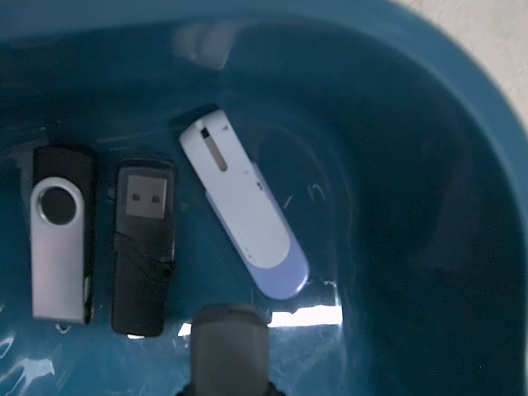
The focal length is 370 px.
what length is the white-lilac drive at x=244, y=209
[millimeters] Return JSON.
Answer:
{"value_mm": 58}
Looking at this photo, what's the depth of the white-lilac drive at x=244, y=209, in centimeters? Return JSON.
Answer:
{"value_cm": 11.1}
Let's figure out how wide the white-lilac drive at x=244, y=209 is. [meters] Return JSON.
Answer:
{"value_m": 0.017}
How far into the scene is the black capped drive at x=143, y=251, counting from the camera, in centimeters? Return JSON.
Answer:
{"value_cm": 11.3}
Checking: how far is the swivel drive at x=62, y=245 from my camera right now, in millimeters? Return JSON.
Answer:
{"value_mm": 113}
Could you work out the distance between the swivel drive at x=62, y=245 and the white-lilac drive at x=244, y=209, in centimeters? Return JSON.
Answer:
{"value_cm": 5.6}
